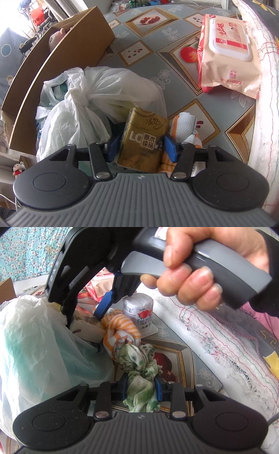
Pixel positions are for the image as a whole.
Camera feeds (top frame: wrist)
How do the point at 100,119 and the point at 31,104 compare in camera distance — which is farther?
the point at 31,104

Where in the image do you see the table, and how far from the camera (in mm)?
(174, 83), 233 mm

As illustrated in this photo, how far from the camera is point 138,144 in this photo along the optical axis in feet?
0.435

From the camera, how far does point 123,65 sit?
0.292 metres

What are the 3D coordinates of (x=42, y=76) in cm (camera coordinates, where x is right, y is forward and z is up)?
(-18.8, 19.0, 5.5)

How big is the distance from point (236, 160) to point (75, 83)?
19.5 centimetres

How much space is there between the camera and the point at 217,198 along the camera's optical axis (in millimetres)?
37

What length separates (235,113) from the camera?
174mm

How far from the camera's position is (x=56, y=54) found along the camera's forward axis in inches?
8.25

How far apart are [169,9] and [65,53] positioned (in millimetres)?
355

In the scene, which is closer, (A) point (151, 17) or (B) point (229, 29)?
(B) point (229, 29)

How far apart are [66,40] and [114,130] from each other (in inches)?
8.65

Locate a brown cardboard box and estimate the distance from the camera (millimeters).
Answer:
(73, 52), 244 millimeters

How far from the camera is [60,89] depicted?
17.1 centimetres

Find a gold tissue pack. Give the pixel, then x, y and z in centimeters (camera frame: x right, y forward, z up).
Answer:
[143,139], at (0.1, 13.5, -3.6)

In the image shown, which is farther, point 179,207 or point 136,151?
point 136,151

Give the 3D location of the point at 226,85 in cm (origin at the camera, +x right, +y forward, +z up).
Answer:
(13.8, 17.9, 3.4)

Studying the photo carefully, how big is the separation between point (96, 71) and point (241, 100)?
0.253 m

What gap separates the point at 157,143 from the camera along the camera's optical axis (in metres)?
0.139

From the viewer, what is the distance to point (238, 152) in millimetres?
150
